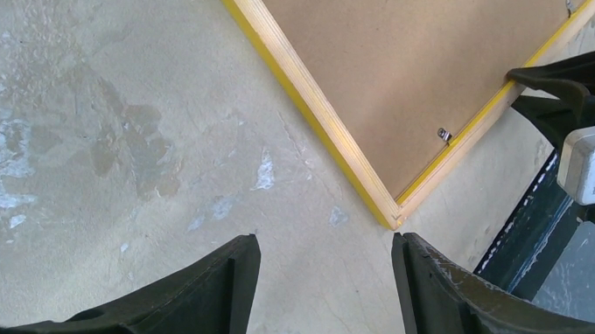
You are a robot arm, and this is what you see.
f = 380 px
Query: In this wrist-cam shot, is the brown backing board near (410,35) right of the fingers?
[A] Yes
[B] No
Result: A
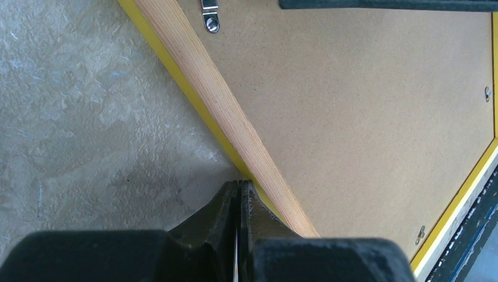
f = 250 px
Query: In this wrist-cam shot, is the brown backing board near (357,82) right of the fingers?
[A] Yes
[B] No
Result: A
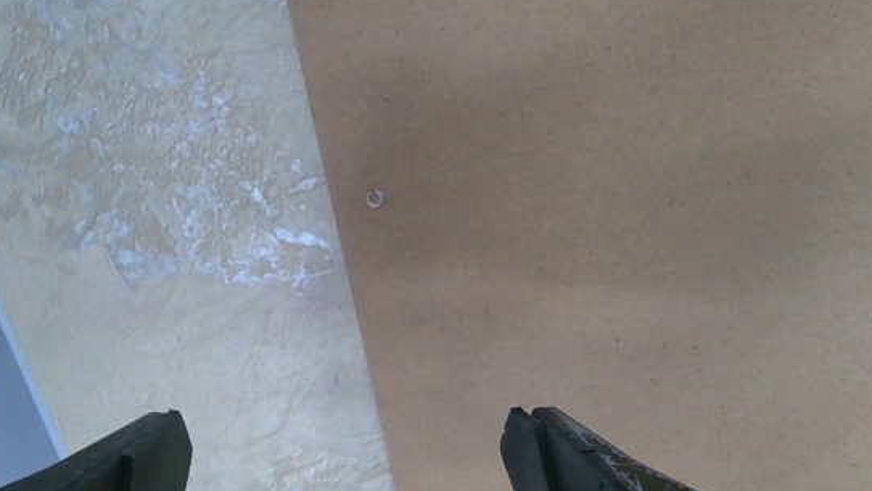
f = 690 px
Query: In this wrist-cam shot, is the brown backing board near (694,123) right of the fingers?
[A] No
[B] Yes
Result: B
